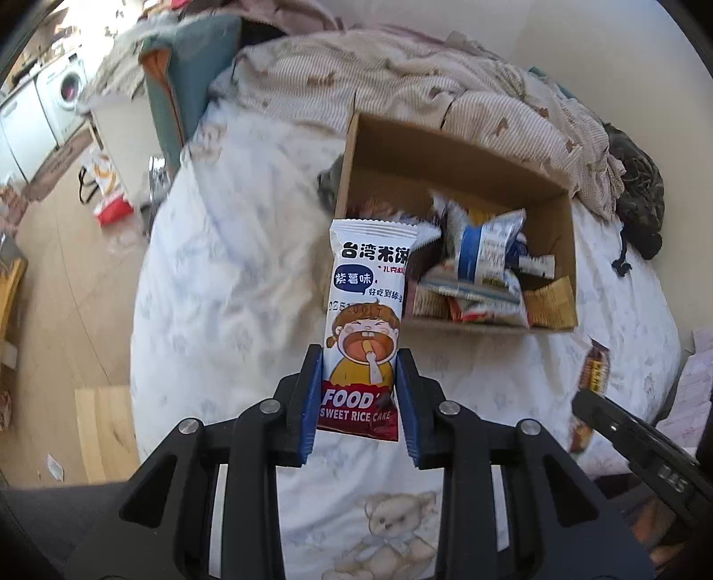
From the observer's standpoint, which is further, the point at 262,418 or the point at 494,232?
the point at 494,232

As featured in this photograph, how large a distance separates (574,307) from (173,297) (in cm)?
45.5

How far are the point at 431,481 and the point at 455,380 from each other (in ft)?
0.371

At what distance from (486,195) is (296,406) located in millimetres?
358

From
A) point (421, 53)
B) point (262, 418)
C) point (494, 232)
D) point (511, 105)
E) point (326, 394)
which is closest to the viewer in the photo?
point (262, 418)

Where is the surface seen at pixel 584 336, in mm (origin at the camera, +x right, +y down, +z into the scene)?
(362, 80, 322)

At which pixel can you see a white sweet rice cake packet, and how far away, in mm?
(368,304), 114 mm

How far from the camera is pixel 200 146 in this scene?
381mm

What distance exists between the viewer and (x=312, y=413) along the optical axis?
0.279ft

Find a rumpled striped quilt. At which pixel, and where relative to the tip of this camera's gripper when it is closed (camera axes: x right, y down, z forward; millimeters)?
(401, 75), offset (103, -529, 371)

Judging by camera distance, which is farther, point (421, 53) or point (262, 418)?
point (421, 53)

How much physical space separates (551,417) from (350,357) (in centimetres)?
32.9

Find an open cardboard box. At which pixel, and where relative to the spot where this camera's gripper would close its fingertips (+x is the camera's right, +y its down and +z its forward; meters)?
(446, 161), offset (0.099, -0.174, 0.143)

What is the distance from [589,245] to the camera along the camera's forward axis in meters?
0.453

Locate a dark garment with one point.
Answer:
[637, 192]

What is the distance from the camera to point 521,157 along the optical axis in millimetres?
413

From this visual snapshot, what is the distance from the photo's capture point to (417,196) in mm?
325

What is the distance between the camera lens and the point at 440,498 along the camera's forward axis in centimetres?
20.3

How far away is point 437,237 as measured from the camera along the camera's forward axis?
0.840 ft

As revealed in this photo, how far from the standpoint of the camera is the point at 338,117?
0.464m

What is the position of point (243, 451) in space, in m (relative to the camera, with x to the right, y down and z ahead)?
(-0.030, 0.043, 0.057)
